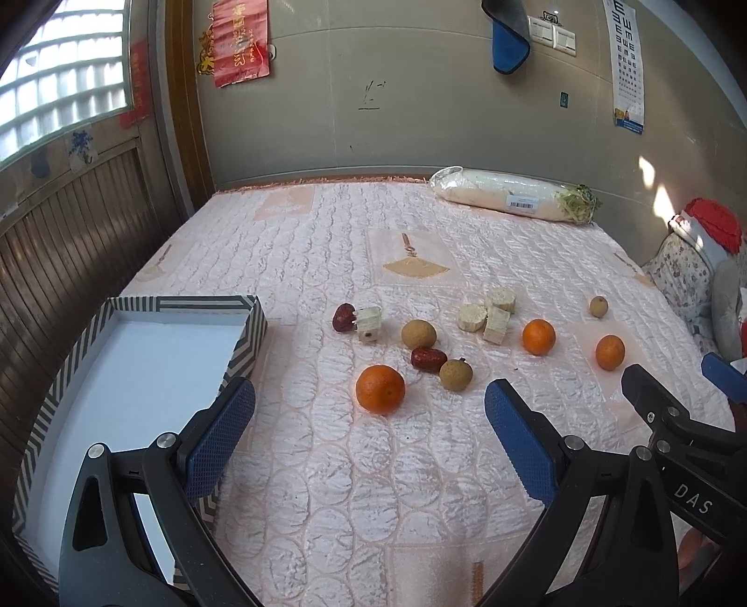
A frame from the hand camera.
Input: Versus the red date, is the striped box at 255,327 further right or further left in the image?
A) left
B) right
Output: A) left
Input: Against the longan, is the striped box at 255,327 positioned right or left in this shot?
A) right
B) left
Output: B) left
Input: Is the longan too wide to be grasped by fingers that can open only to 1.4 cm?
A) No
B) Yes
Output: B) Yes
